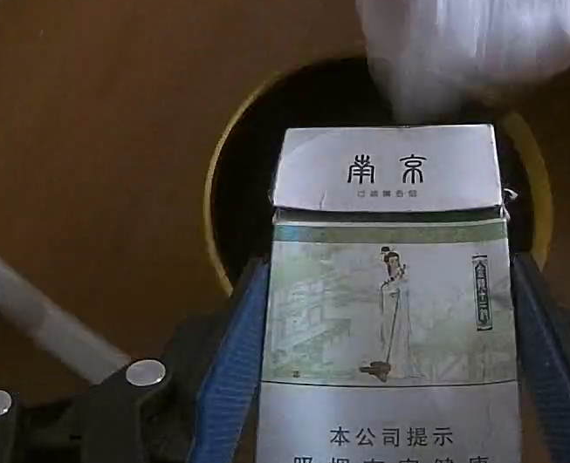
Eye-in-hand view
Between the spot at [386, 317] and the spot at [117, 99], the one lying at greater depth is the spot at [117, 99].
In this image, the depth of the spot at [122, 274] is roughly 65.5 cm.
Between the spot at [271, 349] and the spot at [59, 183], the one that comes first in depth is the spot at [271, 349].
The camera sees the spot at [96, 342] at a depth of 62.6 cm.
The straight-line distance between the spot at [96, 342] and the spot at [117, 99] is 31.8 cm.
